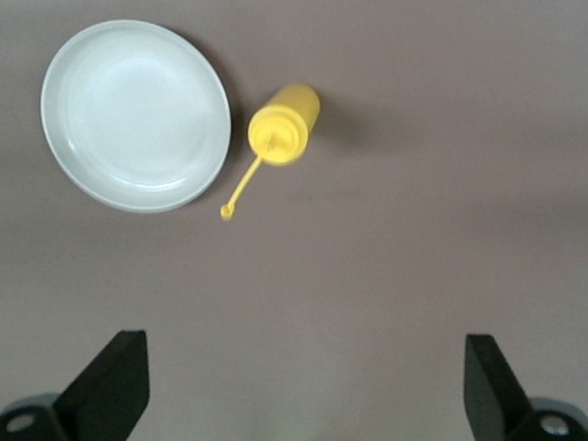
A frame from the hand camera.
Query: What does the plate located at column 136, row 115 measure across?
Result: Best guess: 19.5 cm.
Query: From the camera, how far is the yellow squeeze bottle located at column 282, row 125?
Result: It's about 42.1 cm away.
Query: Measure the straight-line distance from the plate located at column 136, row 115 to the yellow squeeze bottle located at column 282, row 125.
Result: My estimate is 23.1 cm.
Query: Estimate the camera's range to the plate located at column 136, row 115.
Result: 57.3 cm.
